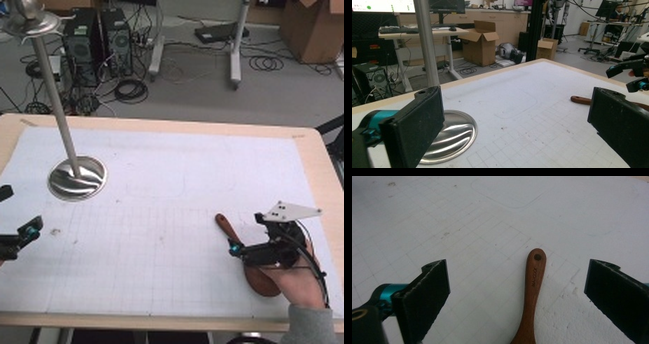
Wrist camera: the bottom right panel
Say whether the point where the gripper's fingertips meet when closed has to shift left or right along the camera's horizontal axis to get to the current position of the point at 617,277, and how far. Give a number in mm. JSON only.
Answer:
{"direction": "right", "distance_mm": 47}

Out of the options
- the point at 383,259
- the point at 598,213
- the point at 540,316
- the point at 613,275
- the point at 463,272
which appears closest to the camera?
the point at 613,275

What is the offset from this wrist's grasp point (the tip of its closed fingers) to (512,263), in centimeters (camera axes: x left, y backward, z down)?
(-0.6, -8.8, -0.1)

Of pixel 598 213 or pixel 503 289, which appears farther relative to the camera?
pixel 598 213

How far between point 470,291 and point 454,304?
0.072ft

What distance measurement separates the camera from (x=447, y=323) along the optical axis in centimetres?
16.2

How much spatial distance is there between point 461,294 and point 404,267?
3.74 inches

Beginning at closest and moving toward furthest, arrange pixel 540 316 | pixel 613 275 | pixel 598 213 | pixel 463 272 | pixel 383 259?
pixel 613 275 → pixel 540 316 → pixel 463 272 → pixel 383 259 → pixel 598 213

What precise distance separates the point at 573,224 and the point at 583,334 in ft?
0.52

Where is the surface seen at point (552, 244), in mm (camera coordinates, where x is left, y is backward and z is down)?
(-74, -216, -22)

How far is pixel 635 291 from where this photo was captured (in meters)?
0.06

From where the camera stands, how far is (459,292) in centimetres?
18.2

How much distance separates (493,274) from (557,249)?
9.5 centimetres

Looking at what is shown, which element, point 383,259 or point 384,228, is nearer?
point 383,259

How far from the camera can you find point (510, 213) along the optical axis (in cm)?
26.0

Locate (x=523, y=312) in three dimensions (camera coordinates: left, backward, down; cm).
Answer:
(-2.5, -16.0, 5.6)

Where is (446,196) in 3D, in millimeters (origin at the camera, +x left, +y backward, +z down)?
(109, -305, -128)

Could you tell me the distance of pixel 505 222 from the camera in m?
0.25

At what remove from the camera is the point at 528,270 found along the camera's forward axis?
18.1 cm

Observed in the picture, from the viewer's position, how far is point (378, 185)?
0.35 meters

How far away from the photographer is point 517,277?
18.9cm

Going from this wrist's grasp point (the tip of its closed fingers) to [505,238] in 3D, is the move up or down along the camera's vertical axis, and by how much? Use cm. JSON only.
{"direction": "up", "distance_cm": 3.8}

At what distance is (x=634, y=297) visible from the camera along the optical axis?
64 mm

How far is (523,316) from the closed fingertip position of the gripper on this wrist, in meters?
0.07

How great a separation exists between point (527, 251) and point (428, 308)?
0.532 ft

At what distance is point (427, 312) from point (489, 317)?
0.344 ft

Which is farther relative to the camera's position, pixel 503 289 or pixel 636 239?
pixel 636 239
